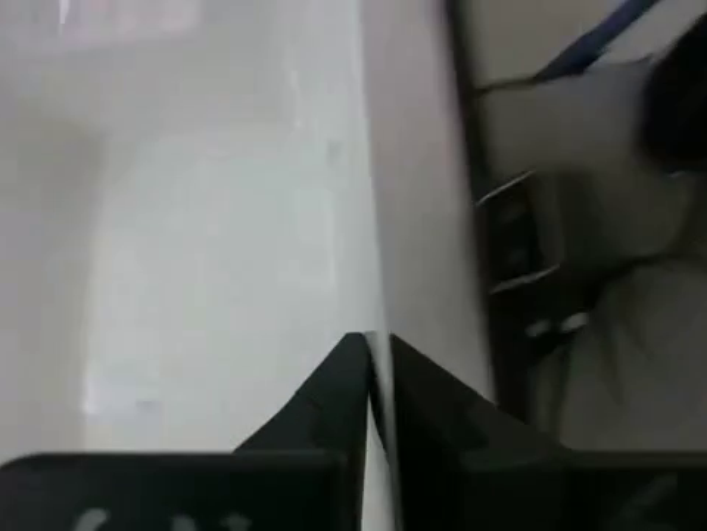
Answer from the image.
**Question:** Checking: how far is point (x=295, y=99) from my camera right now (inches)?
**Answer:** 8.7

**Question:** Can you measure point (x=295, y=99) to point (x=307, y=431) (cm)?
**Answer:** 18.8

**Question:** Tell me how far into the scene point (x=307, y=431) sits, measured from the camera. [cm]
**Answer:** 6.2

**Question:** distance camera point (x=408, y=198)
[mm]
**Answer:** 222

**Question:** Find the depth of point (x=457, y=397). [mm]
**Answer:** 74

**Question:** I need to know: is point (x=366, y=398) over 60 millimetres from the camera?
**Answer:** yes

